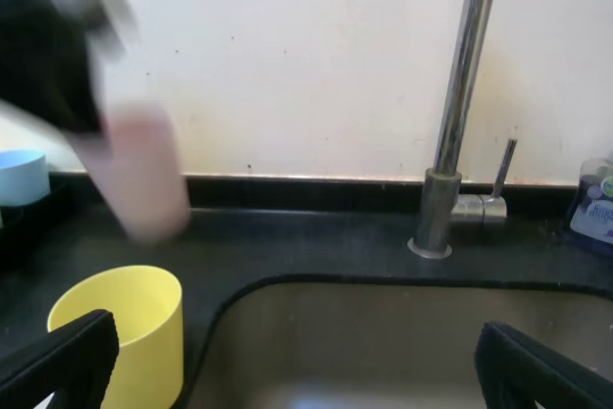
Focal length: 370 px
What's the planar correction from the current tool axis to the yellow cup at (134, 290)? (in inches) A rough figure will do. You'd move 5 in left and 4 in down.
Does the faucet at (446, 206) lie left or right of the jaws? Easy: right.
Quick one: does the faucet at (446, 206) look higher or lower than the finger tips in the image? In the image, the faucet at (446, 206) appears higher than the finger tips.
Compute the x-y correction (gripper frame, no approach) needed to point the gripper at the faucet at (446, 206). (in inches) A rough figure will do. You'd move 6 in right and 4 in down.
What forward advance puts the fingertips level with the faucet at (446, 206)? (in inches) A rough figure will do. About 11 in along the axis.
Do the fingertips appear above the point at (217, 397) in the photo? Yes.
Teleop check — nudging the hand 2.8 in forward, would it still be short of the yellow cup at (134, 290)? Yes
